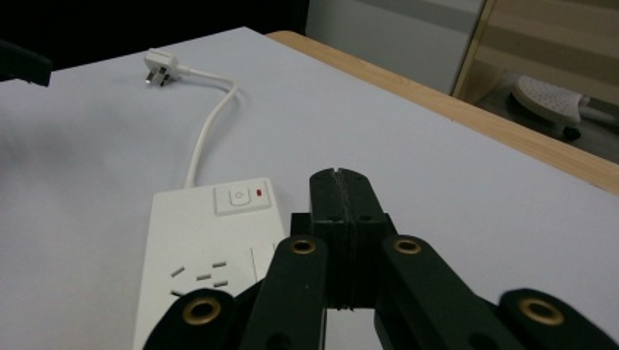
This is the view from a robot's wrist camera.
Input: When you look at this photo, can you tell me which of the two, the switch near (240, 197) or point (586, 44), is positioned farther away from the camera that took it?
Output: I think point (586, 44).
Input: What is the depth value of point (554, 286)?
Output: Maybe 0.208 metres.
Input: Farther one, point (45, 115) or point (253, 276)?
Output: It would be point (45, 115).
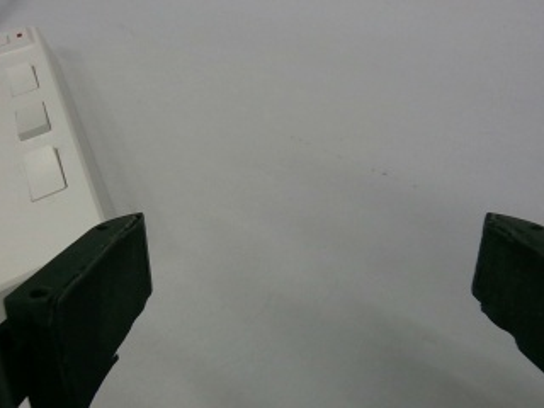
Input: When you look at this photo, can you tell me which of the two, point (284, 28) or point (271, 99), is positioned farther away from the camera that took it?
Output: I think point (284, 28).
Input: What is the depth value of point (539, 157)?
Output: Maybe 0.170 metres.
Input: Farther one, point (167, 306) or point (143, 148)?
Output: It would be point (143, 148).
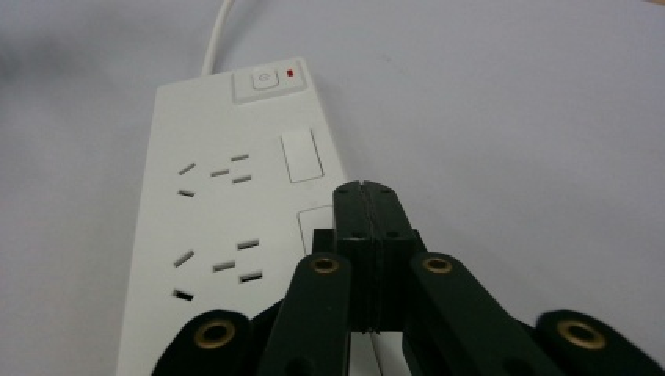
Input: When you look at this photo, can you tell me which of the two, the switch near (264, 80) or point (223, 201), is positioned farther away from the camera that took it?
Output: I think the switch near (264, 80).
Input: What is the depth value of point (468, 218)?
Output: Maybe 0.148 metres.
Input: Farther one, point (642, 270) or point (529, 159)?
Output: It would be point (529, 159).
